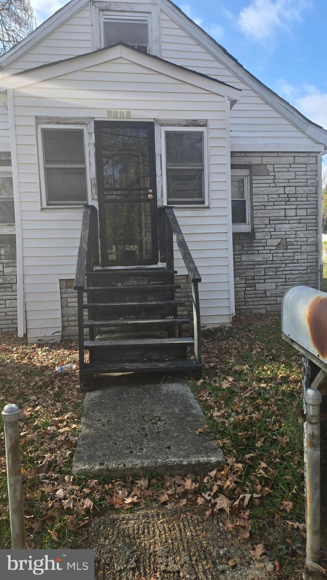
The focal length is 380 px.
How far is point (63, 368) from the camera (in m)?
4.82
